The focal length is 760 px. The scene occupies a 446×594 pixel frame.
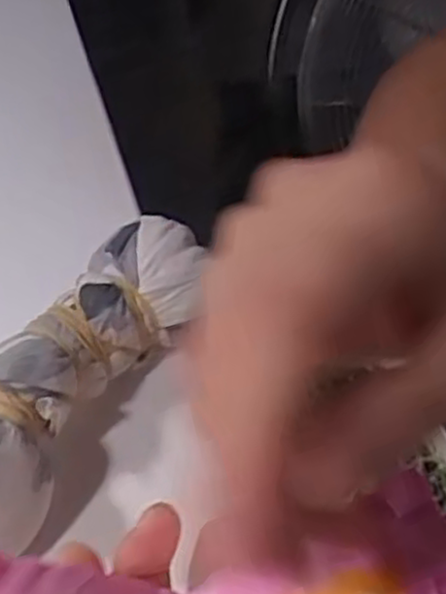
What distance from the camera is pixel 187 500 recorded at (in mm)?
274

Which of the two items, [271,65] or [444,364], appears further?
[271,65]

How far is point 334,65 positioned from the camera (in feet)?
3.214

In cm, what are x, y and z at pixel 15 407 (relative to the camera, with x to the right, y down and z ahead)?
(-7.0, 3.7, 25.3)

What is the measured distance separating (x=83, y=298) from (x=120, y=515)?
3.13 inches

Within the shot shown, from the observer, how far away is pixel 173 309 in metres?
0.282

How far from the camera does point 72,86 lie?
2.815ft

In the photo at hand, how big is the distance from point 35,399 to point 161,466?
55 mm

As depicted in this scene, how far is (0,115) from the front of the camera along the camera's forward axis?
0.803 meters

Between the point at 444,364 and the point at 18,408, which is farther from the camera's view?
the point at 18,408

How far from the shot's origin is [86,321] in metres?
0.273

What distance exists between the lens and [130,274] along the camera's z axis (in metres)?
0.280

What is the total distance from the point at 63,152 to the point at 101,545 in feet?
2.344

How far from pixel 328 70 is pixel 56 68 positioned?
0.351m

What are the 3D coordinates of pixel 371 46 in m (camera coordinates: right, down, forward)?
(0.181, -0.308, 0.969)

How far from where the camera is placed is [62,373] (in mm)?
260

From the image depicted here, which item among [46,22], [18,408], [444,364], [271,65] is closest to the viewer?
[444,364]

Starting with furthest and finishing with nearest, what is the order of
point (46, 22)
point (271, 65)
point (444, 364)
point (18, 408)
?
1. point (271, 65)
2. point (46, 22)
3. point (18, 408)
4. point (444, 364)

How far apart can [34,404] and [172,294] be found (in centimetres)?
6.4

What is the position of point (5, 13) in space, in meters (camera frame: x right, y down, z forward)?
(-0.201, -0.261, 0.703)

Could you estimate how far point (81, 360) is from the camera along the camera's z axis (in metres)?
0.271

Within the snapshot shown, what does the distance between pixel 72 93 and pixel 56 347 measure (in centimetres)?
66.1
